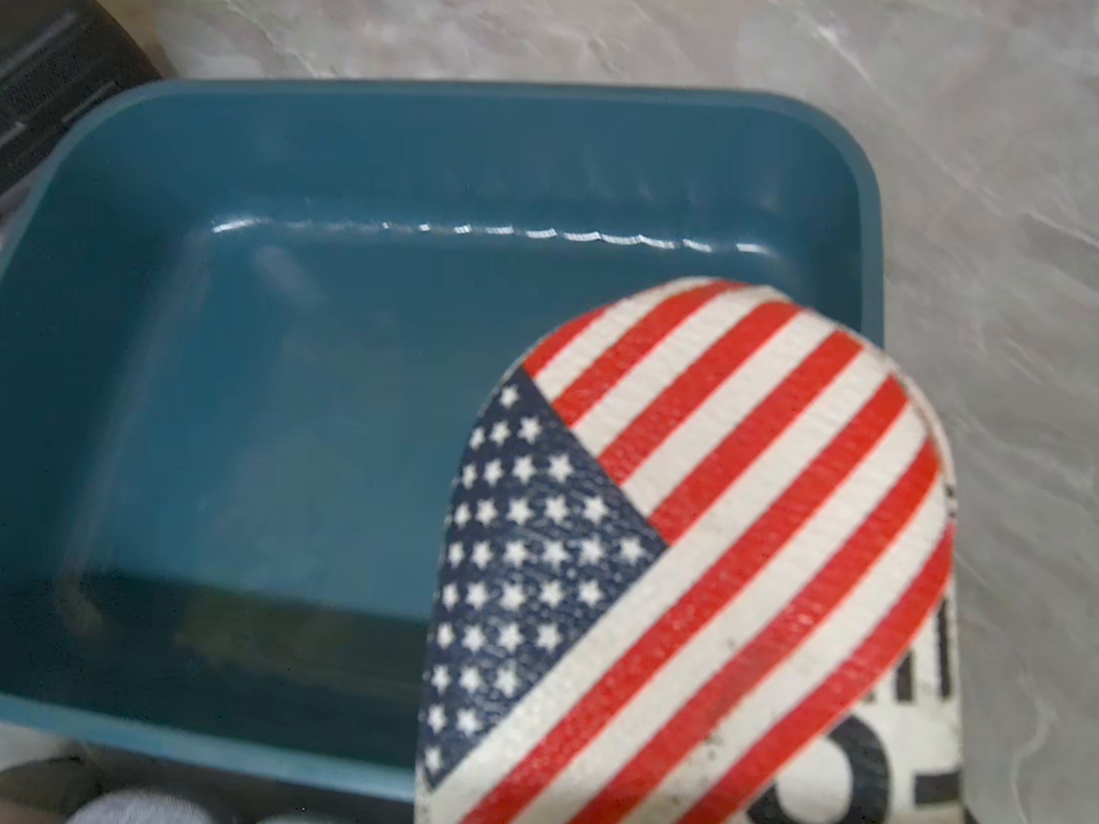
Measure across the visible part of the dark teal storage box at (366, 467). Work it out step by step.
True span ≈ 25.7 cm
Endpoints: (356, 790), (380, 84)
Span in the image = √((380 - 356)² + (790 - 84)²) = 706 px
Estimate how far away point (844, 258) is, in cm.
25.4
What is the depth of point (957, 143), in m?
0.33
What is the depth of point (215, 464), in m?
0.30
